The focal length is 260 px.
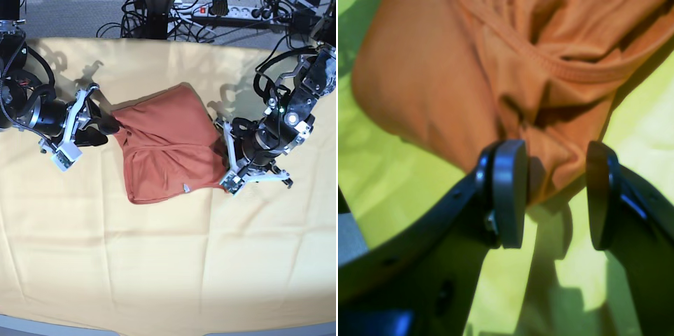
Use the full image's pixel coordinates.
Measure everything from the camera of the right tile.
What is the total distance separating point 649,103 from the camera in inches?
6.57

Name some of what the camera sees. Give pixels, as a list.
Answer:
- T-shirt (439, 70)

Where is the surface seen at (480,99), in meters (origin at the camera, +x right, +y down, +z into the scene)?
(-0.015, -0.044, 0.169)

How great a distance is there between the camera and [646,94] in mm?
169

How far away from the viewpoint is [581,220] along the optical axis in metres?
0.168

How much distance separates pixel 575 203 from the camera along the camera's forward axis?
172mm

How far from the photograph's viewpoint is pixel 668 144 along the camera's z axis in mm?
156

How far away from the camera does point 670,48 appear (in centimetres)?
16.5

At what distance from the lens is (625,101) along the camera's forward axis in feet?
0.572

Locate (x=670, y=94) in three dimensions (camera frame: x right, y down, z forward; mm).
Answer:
(115, -51, 161)

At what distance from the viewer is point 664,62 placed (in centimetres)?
16.6
